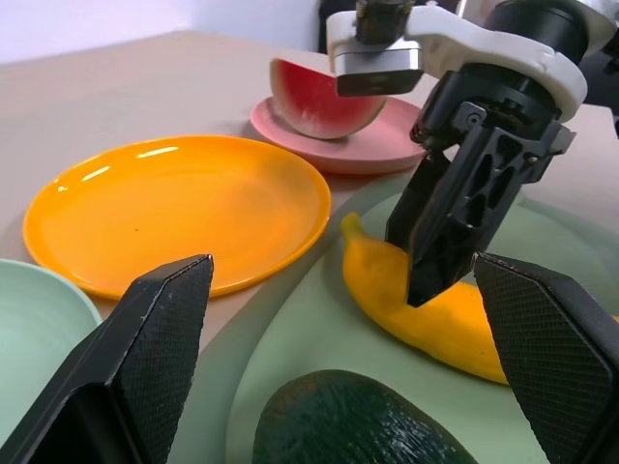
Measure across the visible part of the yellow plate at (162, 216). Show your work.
Actual span ≈ 19.4 cm
Edges: (23, 221), (329, 212)
Span in the image = sqrt((329 - 23)^2 + (221 - 212)^2) = 306 px
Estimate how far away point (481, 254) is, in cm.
10.0
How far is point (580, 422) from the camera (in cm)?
6.3
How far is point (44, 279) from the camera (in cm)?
19.8
